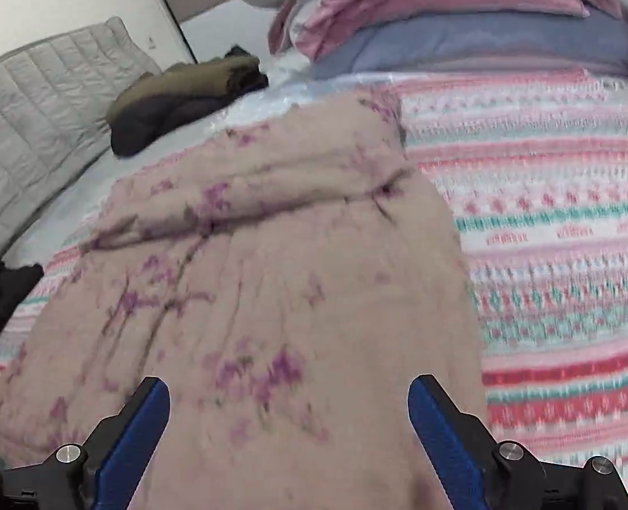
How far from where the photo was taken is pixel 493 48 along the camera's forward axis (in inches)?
24.50

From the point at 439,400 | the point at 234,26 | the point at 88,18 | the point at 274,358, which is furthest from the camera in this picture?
the point at 234,26

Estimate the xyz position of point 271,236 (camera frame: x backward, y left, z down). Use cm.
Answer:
(-37.6, 4.5, -1.9)

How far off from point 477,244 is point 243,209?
262 millimetres

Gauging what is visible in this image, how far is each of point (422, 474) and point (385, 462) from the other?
23 millimetres

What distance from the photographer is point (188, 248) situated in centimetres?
42.2

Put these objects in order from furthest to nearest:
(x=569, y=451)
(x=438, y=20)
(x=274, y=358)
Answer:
1. (x=438, y=20)
2. (x=274, y=358)
3. (x=569, y=451)

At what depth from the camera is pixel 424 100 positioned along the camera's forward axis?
2.024 feet

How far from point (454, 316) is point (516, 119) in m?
0.419

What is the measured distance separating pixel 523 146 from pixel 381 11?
1.612 feet

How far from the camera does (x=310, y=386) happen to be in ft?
0.738

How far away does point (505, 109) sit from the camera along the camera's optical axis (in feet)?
1.680

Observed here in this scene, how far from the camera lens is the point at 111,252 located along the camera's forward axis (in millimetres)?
470

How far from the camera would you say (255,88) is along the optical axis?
1077mm

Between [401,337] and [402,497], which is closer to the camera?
[402,497]

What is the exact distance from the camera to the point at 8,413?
10.80 inches

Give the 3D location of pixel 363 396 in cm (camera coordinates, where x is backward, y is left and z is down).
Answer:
(-21.0, -3.2, 8.8)

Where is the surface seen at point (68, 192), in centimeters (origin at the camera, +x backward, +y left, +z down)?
(-109.5, 91.3, -25.8)

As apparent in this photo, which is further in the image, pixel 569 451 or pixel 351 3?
pixel 351 3

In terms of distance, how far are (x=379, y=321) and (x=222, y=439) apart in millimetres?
134

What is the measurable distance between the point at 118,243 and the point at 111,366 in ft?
0.801

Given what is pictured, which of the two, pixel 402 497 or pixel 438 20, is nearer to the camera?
pixel 402 497

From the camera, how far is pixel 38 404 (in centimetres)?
27.7
